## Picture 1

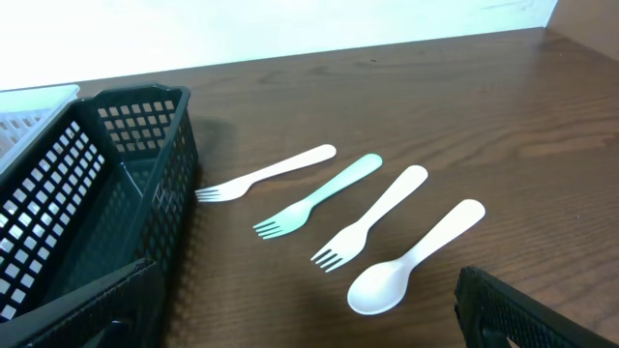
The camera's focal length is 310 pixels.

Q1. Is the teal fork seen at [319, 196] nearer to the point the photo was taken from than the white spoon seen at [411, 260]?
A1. No.

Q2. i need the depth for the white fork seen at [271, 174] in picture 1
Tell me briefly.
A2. That's 34.3 cm.

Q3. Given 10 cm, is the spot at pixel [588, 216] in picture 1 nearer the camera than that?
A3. No.

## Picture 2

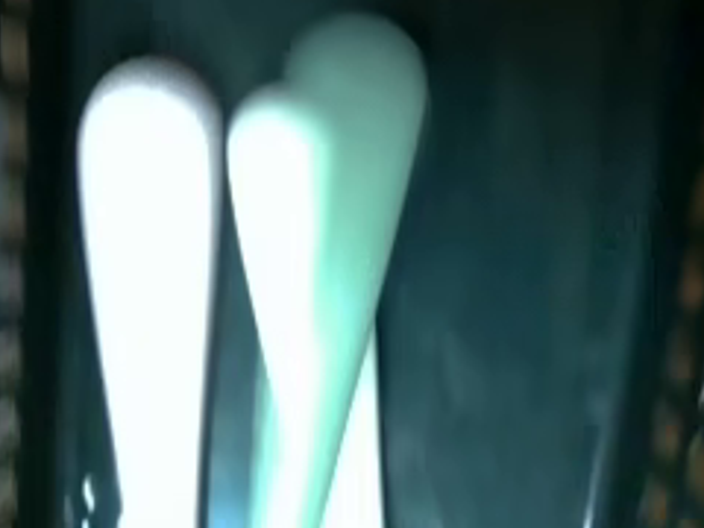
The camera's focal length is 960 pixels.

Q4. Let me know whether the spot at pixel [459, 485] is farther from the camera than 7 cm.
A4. Yes.

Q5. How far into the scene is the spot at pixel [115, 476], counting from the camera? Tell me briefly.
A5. Maybe 17.4 cm.

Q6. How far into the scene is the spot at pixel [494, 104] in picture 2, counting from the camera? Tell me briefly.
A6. Roughly 16.1 cm from the viewpoint.

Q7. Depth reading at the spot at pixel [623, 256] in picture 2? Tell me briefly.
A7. Its depth is about 16.5 cm.

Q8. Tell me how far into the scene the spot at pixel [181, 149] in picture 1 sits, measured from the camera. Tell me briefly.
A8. The spot at pixel [181, 149] in picture 1 sits about 29.8 cm away.

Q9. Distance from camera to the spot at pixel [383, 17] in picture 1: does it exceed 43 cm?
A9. Yes.

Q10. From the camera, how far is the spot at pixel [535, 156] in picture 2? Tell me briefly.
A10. That's 16.3 cm.

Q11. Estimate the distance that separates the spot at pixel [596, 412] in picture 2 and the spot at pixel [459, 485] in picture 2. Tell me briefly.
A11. 2.8 cm

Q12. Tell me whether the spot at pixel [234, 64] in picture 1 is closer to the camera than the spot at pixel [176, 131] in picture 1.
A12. No.

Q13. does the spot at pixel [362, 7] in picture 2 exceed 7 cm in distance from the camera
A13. Yes.

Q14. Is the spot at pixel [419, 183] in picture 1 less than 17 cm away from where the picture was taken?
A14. No.

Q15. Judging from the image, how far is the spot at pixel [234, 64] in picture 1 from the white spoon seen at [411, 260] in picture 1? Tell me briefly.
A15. approx 47.1 cm

